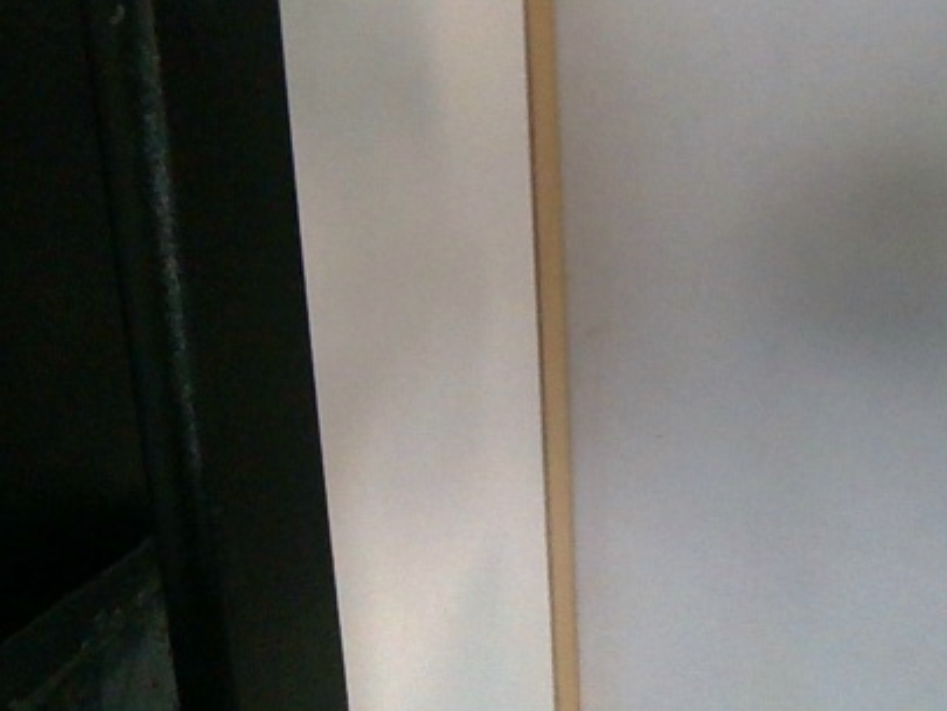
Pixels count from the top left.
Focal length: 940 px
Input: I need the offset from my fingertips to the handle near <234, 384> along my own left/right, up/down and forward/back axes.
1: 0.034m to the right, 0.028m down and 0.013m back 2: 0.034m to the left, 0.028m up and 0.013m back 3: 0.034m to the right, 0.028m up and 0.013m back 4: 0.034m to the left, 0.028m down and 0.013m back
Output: 2
